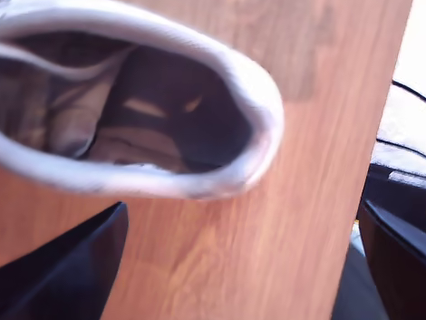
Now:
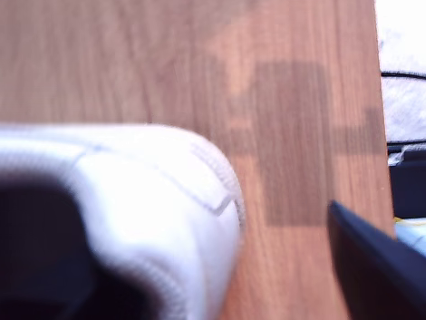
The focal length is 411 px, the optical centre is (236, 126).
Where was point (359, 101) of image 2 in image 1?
[373, 85]
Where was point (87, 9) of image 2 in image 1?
out of view
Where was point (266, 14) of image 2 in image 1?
[335, 7]
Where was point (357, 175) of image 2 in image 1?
[354, 133]
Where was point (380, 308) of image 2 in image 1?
on the gripper
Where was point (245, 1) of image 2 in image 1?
out of view
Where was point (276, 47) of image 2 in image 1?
[333, 32]
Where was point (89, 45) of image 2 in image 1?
out of view
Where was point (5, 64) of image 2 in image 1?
out of view
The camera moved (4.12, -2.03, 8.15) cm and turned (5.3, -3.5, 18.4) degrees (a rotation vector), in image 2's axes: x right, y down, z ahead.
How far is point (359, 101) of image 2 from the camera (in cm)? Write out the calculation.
Same point in image 1: (373, 85)
Lens distortion: small
With the camera's turn undone = (373, 85) rotated by (-5.3, 3.5, -18.4) degrees = (385, 76)
Disparity in x = 385 - 359 = 26 px
Pixels from centre = 385 - 236 = 149 px
Depth = (focal length × move right - pixels from centre × move ahead) / disparity = (411 × 4.12 - 149 × 8.15) / 26 = (1693.32 - 1214.35) / 26 = 478.97 / 26 = 18.4 cm
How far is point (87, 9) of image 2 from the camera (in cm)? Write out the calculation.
Same point in image 1: out of view, so can't triangulate
Estimated depth ≈ 18.0 cm
